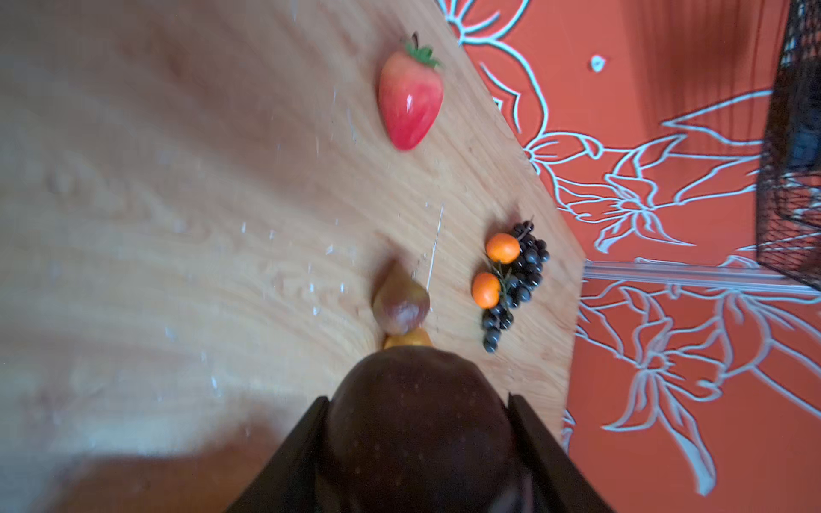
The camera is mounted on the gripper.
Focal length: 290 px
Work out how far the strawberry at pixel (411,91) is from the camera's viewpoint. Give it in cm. Around 24.5 centimetres
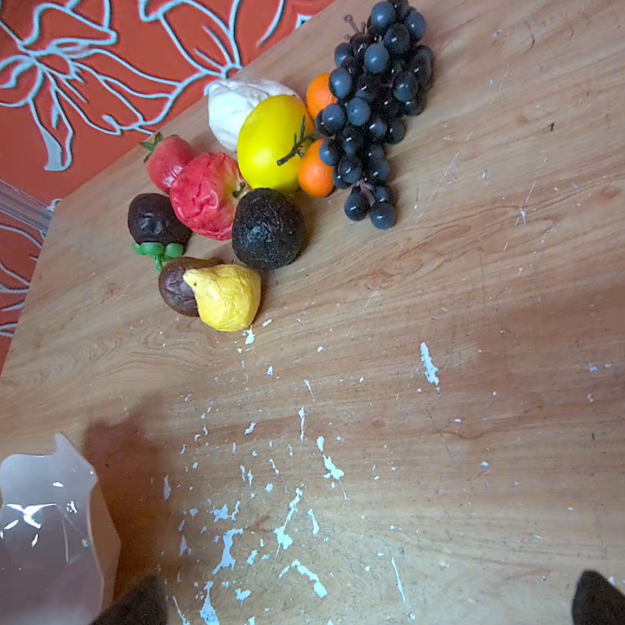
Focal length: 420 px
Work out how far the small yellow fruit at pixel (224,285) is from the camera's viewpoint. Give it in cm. Around 33.7 centimetres
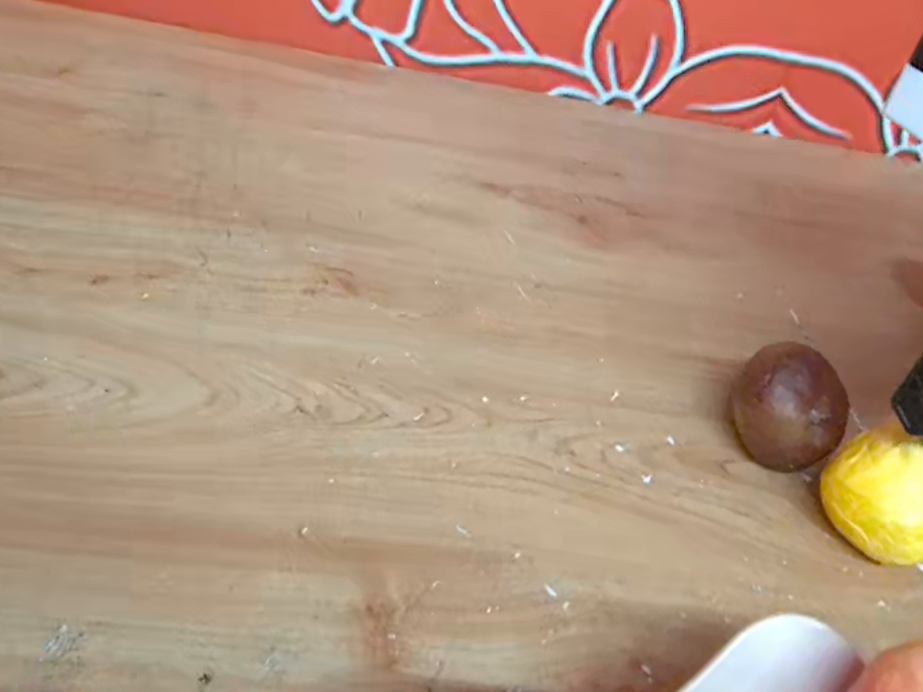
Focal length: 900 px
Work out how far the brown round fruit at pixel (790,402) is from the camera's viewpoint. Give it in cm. Around 39.4 centimetres
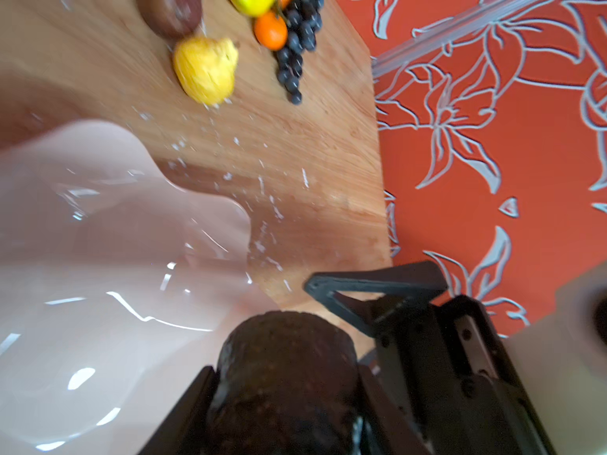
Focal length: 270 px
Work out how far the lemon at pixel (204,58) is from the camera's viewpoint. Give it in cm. Around 22.9 centimetres
